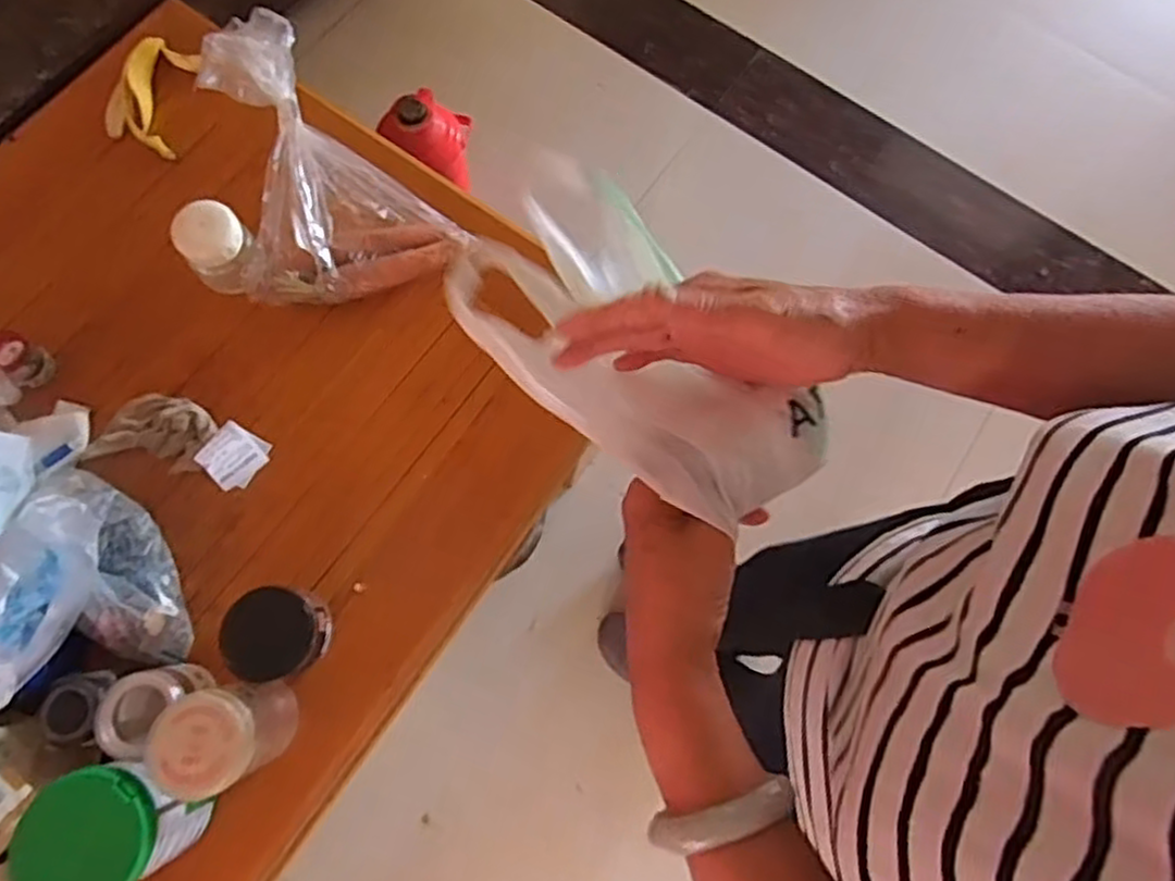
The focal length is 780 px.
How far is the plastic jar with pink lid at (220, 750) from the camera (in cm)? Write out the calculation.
Endpoints: (150, 782), (291, 690)
Actual span ~ 15.3 cm
Span in pixels = sqrt((291 - 150)**2 + (782 - 690)**2) = 168 px
Distance from the camera = focal length * actual span / span in pixels = 780 * 15.3 / 168 = 71.0 cm
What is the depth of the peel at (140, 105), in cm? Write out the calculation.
Endpoints: (164, 39), (136, 142)
Actual span ~ 13.9 cm
Span in pixels = sqrt((164 - 136)**2 + (142 - 39)**2) = 107 px
Distance from the camera = focal length * actual span / span in pixels = 780 * 13.9 / 107 = 101.3 cm
